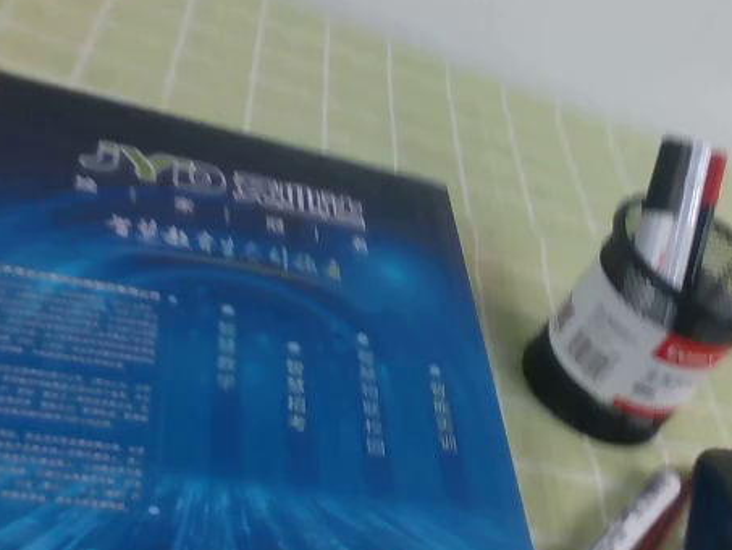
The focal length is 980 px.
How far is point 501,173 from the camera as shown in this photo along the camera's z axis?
660mm

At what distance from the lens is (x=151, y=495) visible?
297mm

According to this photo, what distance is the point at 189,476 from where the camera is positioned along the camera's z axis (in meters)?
0.306

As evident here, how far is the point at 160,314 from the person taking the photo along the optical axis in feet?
1.166

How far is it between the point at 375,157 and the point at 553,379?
7.83 inches

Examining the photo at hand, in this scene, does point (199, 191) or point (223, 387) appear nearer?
point (223, 387)

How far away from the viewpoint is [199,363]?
344mm

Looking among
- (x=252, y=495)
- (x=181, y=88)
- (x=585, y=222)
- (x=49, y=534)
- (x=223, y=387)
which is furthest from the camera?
(x=585, y=222)

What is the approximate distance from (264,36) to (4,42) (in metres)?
0.183

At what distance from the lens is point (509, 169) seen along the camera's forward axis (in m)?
0.668

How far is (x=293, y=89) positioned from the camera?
641 millimetres

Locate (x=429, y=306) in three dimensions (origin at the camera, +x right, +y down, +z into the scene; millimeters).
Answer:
(26, 13, 410)

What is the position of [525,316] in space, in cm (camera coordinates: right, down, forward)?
(8.9, 2.3, 54.4)

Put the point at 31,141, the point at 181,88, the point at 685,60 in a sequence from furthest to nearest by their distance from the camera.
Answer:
the point at 685,60
the point at 181,88
the point at 31,141

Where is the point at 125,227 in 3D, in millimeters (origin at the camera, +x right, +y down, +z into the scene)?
(-93, -18, 385)

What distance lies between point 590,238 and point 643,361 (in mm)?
197

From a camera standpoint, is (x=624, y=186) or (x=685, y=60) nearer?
(x=624, y=186)

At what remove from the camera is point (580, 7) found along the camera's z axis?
29.45 inches

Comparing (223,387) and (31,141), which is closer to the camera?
(223,387)

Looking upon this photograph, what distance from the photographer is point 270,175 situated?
0.442 meters

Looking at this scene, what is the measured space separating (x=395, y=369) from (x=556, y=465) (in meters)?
0.128

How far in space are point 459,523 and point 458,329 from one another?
99mm

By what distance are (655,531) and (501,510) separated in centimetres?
13.6
